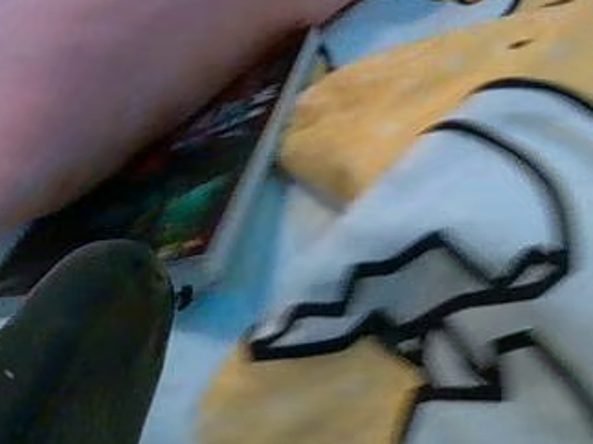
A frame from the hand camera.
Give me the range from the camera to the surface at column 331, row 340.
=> Roughly 26.3 centimeters.
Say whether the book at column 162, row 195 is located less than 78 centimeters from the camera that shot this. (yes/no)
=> Yes
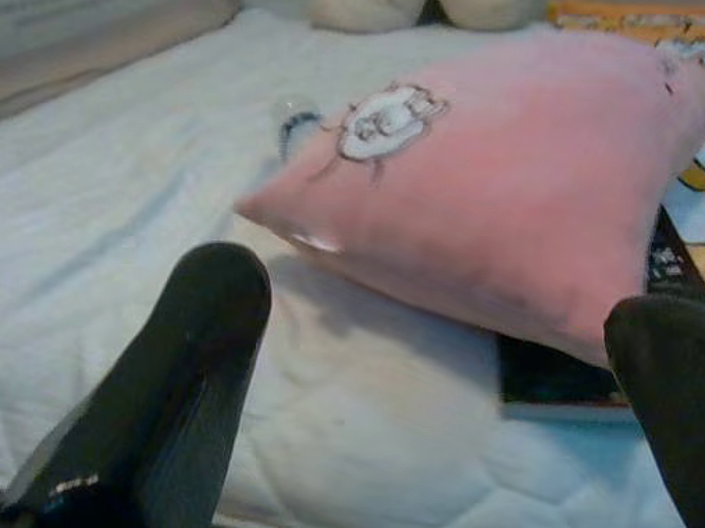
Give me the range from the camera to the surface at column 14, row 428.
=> Roughly 36.9 centimeters.
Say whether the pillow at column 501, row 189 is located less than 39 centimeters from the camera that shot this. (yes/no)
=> Yes
